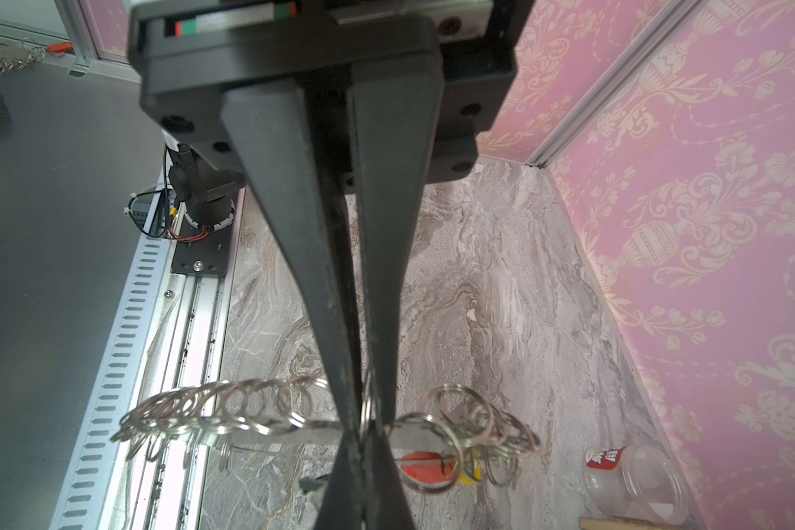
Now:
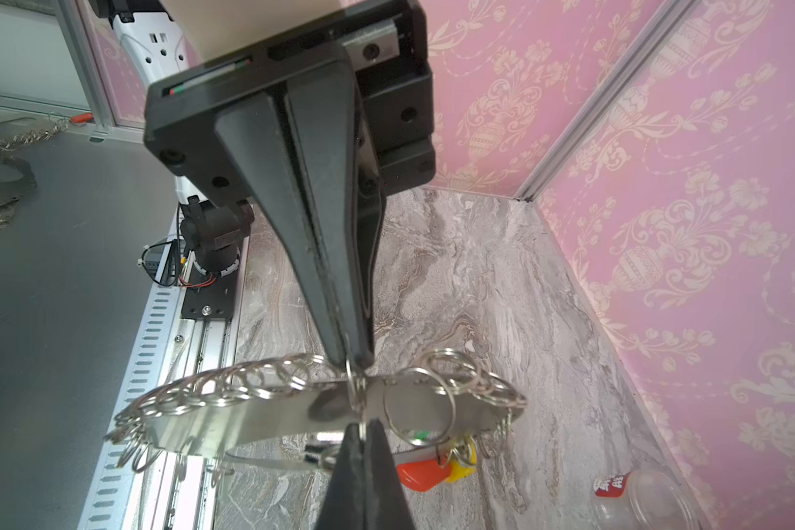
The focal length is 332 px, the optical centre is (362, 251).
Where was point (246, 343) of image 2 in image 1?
[240, 302]
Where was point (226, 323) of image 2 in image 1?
[219, 280]
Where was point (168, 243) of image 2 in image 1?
[158, 192]
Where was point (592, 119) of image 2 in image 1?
[620, 79]
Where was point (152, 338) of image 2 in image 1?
[140, 292]
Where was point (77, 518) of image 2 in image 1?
[63, 470]
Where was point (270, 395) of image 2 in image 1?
moved
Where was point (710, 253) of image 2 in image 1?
[732, 231]
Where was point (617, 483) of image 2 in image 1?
[611, 457]
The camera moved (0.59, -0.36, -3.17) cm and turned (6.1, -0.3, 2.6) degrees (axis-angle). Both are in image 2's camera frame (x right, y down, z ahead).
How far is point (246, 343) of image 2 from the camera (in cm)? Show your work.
Match in image 1: (240, 302)
Lens distortion: small
Without the rotation = (240, 302) rotated by (-6.1, 0.3, -2.6) degrees = (242, 344)
Disparity in x = 242 - 246 = -4 px, too small to triangulate
Estimated depth: about 48.8 cm
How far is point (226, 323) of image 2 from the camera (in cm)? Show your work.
Match in image 1: (219, 280)
Lens distortion: small
Without the rotation = (219, 280) rotated by (-6.1, 0.3, -2.6) degrees = (221, 323)
Disparity in x = 221 - 226 = -5 px, too small to triangulate
Estimated depth: about 49.8 cm
